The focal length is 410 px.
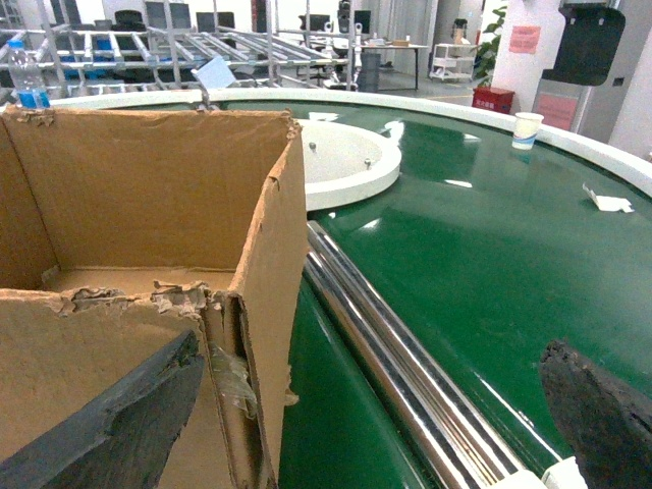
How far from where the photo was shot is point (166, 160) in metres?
0.441

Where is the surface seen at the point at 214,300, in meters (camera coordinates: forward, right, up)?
(0.148, -0.043, -0.018)

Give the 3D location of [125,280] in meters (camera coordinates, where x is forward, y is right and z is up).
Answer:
(0.488, -0.247, -0.036)

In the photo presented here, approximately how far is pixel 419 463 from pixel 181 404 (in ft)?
0.987

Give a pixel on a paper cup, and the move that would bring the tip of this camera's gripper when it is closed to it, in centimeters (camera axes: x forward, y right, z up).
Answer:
(527, 128), offset (99.1, 51.7, 35.1)

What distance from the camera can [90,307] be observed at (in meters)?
0.145

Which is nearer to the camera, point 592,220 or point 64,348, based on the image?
point 64,348

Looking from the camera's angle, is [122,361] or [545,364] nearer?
[545,364]

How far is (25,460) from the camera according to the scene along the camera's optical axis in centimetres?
6.2

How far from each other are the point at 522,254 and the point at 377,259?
9.29 inches

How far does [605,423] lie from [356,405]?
31.7 cm

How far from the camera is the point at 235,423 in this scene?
17.8 cm

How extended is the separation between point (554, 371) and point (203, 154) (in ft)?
1.362

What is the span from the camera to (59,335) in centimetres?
15.2

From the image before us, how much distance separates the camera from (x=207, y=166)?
44.4 cm

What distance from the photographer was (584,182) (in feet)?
3.017

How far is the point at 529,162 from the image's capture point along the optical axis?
40.31 inches
